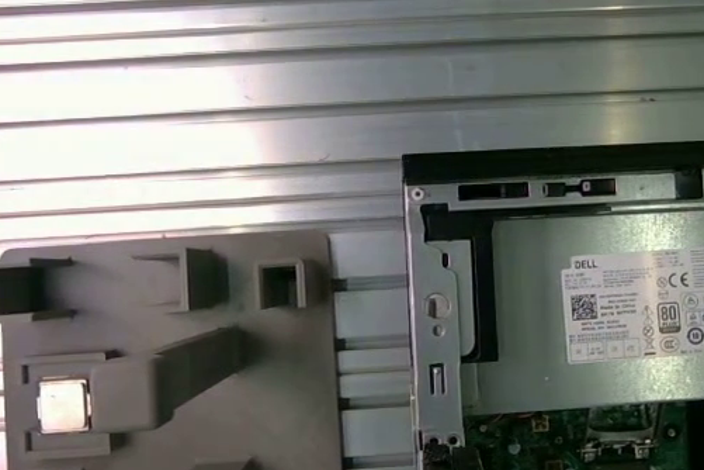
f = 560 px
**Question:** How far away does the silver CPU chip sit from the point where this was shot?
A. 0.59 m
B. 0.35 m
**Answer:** B

